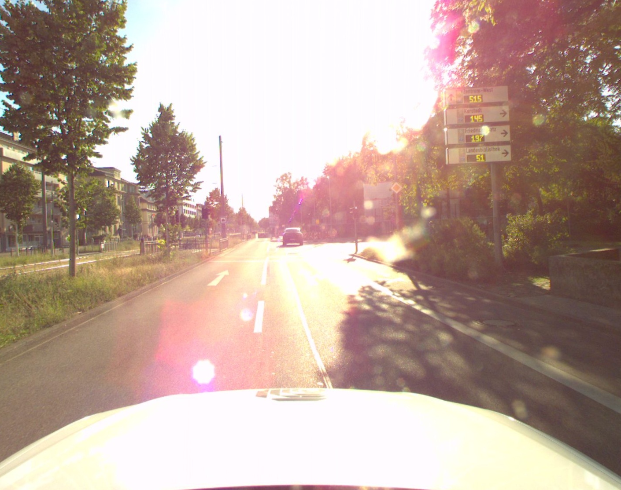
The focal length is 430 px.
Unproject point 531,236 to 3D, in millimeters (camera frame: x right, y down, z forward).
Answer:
(6885, -275, 13889)

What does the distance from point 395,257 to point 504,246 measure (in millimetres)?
4575

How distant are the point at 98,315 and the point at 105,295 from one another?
1.45 metres

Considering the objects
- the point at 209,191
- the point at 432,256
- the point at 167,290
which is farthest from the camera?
the point at 209,191

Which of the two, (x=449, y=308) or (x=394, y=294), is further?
(x=394, y=294)

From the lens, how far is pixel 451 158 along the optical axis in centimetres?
1250

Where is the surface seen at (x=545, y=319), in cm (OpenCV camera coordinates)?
(380, 119, 731)

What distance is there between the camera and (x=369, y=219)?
72202 mm

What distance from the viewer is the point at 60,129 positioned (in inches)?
382

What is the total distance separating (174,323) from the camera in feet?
23.3

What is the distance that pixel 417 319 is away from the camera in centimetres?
736

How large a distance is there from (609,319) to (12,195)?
3231cm

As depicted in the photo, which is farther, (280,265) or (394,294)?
(280,265)

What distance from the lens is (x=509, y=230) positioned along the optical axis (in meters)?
14.4

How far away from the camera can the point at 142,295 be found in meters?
10.2

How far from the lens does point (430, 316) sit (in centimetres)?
751

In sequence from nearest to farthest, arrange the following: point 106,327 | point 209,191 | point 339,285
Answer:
1. point 106,327
2. point 339,285
3. point 209,191

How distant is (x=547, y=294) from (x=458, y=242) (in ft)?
19.1

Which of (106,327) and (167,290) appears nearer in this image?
(106,327)

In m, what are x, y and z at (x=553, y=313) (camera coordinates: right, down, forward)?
(4.11, 1.14, 7.62)

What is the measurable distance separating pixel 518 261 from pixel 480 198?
38506mm

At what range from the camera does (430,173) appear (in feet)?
74.8

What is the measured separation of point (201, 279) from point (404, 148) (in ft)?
52.3
